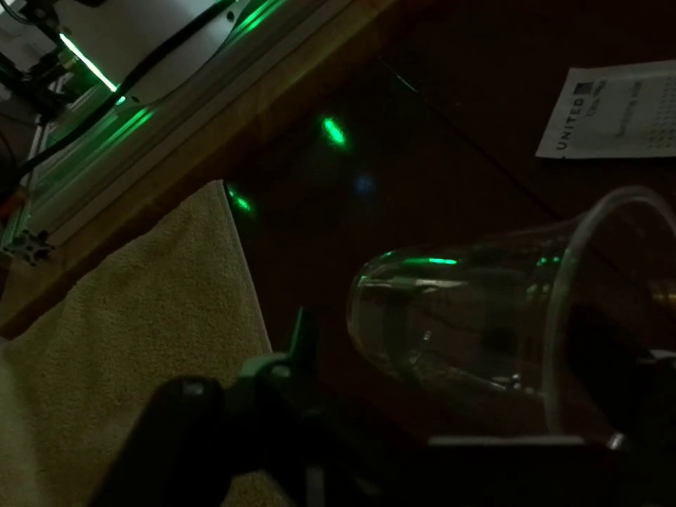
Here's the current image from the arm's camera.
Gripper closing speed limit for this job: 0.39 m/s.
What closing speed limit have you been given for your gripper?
My gripper's closing speed limit is 0.39 m/s.

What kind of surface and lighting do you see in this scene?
It is a dark, glossy surface in a dimly lit place, with green light reflecting off it.

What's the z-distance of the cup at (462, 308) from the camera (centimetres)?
16.7 cm

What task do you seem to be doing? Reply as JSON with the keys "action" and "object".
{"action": "grasping or handling", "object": "clear plastic cup"}

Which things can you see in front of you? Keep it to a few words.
Towel, clear plastic cup, white printed packet, metal rail, black cable, dark gripper.

